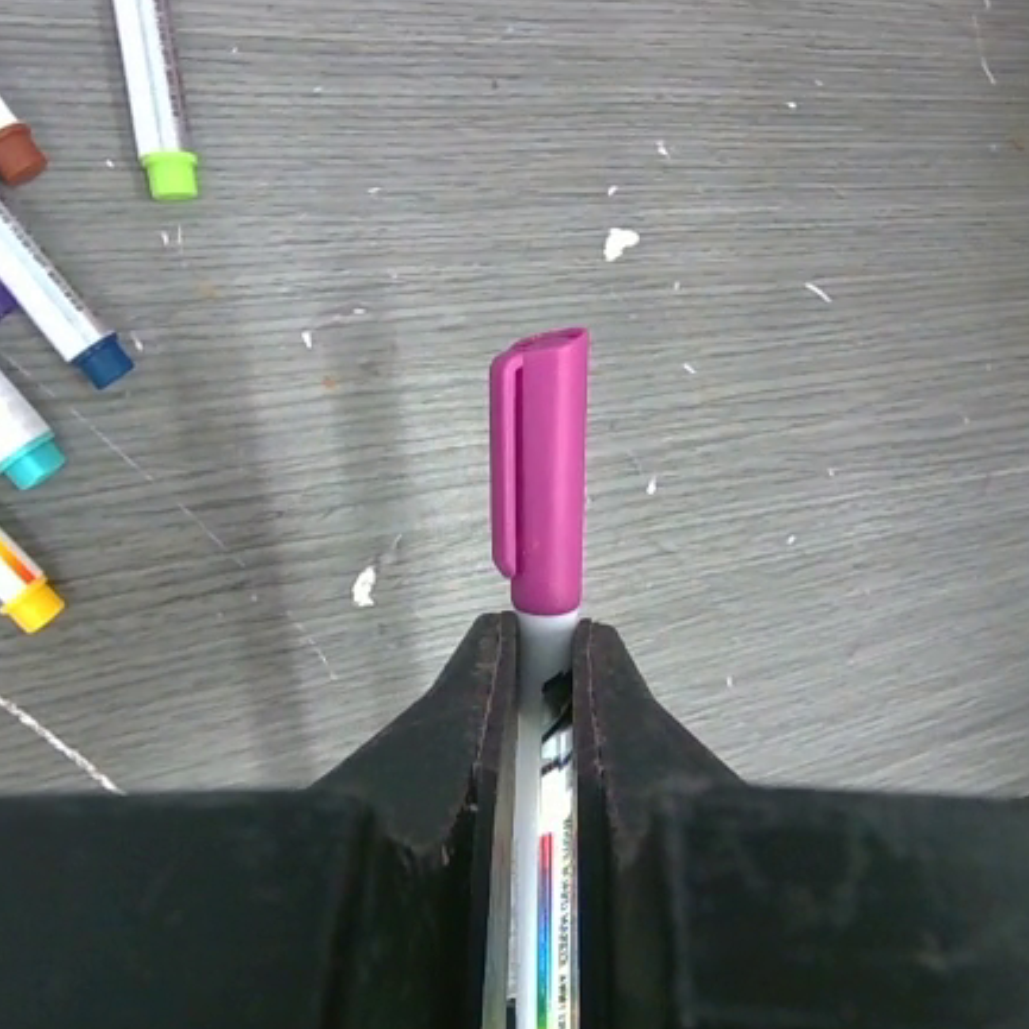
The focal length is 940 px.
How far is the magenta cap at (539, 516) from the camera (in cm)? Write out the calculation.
Actual size ≈ 4.0 cm
Edges: (539, 336), (539, 614)
Size in pixels = 614 - 336 = 278 px
Distance = focal length * actual size / size in pixels = 940 * 4.0 / 278 = 13.5 cm
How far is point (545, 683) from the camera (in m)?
0.14
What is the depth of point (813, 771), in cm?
28.1
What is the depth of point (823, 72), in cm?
25.7
